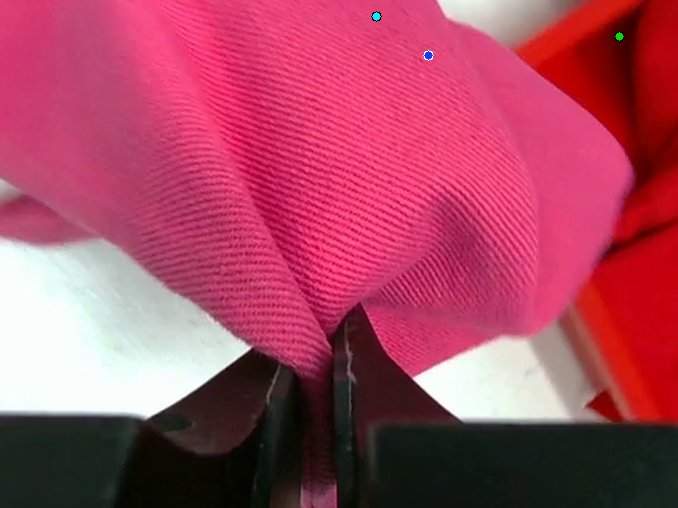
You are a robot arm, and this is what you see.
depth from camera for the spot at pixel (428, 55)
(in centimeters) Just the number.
13.6
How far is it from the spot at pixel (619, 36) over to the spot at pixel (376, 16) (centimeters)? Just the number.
24.6
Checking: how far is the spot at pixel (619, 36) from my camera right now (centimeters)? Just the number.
32.5
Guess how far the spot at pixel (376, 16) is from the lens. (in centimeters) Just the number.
13.7
